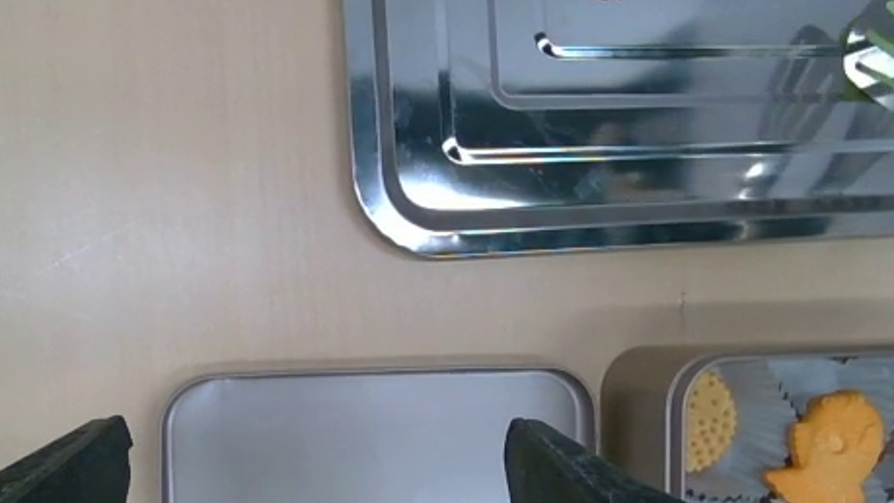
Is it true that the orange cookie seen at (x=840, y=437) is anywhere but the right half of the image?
No.
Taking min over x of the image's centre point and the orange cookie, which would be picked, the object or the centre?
The centre.
